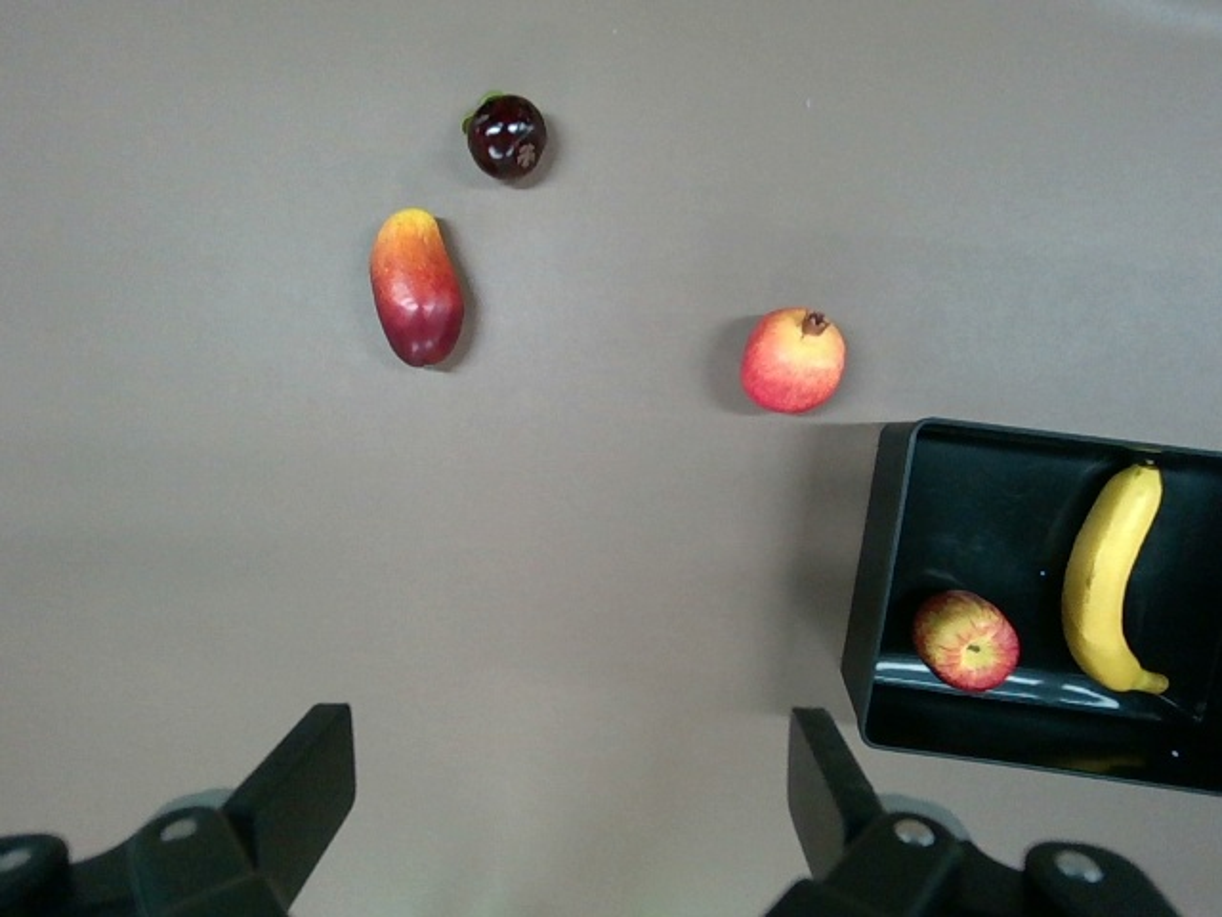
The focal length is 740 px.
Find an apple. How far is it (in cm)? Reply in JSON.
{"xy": [965, 639], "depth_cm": 55.4}
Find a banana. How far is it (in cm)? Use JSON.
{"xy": [1108, 583], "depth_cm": 56.5}
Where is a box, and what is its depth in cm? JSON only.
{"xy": [881, 572], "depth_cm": 55.0}
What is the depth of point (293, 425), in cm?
63.7
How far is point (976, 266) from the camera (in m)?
0.584
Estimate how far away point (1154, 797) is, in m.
0.637
